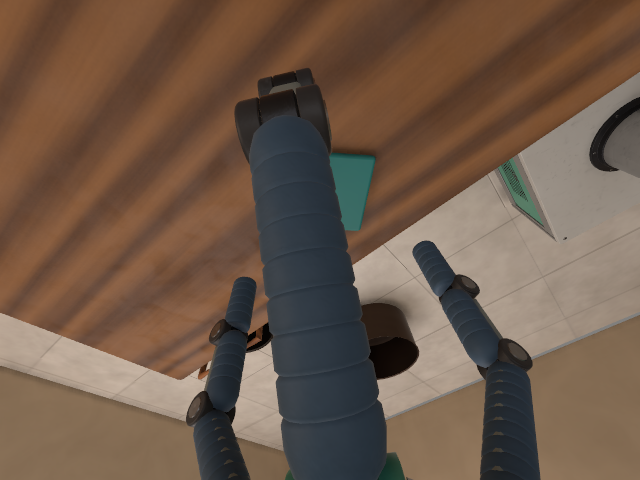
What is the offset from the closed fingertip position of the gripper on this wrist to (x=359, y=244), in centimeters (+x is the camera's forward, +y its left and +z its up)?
(10.1, -3.6, -1.4)

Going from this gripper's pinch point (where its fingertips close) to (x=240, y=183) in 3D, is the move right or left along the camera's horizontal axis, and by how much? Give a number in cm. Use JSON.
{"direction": "left", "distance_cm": 6.6}

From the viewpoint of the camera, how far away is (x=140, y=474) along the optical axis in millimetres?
1821

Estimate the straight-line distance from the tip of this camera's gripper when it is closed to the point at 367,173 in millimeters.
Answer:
76

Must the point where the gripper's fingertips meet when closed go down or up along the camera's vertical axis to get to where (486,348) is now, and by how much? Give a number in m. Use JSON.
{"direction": "down", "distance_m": 0.058}

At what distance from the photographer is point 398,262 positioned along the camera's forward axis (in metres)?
1.383

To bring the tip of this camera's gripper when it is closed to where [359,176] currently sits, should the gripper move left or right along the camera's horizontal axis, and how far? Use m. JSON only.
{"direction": "right", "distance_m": 0.030}

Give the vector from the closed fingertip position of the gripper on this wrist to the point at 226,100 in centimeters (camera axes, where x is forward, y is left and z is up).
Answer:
(1.8, 6.5, 8.5)

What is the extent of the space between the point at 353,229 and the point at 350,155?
6.8 centimetres

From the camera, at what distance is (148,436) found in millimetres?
1968

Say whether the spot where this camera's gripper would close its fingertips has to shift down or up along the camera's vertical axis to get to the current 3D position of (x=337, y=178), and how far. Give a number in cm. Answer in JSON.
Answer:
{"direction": "up", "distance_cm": 3.9}

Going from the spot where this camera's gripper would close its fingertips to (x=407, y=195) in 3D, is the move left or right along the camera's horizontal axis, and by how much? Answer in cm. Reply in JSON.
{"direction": "right", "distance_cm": 7.4}

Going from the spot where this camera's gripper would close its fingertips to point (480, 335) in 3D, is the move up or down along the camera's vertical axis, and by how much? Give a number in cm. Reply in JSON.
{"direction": "down", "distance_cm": 5.4}

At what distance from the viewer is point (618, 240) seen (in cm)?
140.6

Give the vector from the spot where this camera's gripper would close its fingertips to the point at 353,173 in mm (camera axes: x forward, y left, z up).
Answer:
(50, -25, 42)

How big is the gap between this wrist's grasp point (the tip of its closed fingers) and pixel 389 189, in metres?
0.095

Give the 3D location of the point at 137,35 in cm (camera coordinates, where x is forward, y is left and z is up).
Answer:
(17.0, 10.8, 12.2)

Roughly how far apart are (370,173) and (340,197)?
0.031 metres

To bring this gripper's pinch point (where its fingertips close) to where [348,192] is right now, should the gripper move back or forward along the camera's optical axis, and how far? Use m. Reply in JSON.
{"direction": "forward", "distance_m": 0.060}

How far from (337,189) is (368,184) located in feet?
0.084
